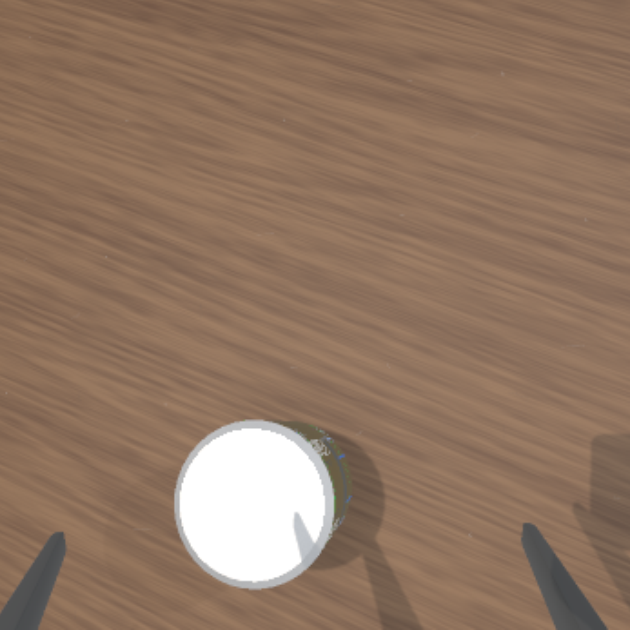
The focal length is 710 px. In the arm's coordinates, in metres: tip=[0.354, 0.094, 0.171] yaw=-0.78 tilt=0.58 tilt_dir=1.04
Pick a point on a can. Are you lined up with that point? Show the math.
Can: at (262, 500)
Where the gripper would land: (364, 466)
Offset right in the picture ≈ -0.040 m
Offset up in the picture ≈ -0.008 m
Picture right, in the arm's axes = (cos(yaw), sin(yaw)) = (cos(-0.78), sin(-0.78)) = (0.711, -0.703)
Picture up, in the arm's axes = (-sin(yaw), cos(yaw)) = (0.703, 0.711)
Move = offset right × picture right + offset up × picture up = -0.040 × (0.711, -0.703) + (-0.008) × (0.703, 0.711) = (-0.034, 0.022) m
Goal = tip + move = (0.354, 0.094) + (-0.034, 0.022) = (0.320, 0.116) m
Length of the move = √((-0.034)² + 0.022²) = 0.040 m
Lined up (within 0.02 m)? 0.040 ≥ 0.02, so no
